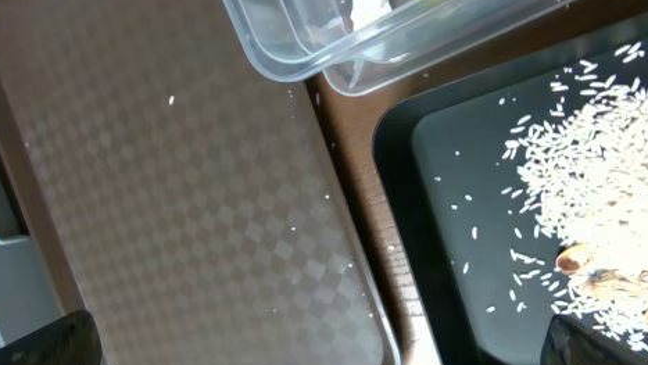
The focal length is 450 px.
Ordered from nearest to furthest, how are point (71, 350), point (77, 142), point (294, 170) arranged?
point (71, 350) → point (294, 170) → point (77, 142)

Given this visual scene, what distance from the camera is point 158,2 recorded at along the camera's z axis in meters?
0.30

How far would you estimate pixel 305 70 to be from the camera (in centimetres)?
15.6

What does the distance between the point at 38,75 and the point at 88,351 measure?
1.161 ft

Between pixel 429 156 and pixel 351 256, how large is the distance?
7.8 cm

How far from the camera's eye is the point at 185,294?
34.3 centimetres

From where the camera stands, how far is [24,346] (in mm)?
74

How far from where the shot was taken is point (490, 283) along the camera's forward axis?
0.25 m

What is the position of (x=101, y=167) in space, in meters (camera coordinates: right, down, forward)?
(-0.177, -0.012, 0.354)

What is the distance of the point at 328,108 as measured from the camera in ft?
0.87

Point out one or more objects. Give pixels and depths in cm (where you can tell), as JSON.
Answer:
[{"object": "clear tub", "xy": [290, 24]}, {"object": "black tray", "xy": [458, 260], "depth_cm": 25.1}]

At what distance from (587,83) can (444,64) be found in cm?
6.6

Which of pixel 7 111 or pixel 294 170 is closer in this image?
pixel 294 170

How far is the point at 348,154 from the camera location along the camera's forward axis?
265mm

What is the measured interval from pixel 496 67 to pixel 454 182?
6.3cm

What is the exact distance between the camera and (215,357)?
1.125 feet

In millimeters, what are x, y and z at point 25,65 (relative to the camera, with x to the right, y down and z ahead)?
(-249, -97, 369)

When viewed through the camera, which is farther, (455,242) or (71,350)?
(455,242)
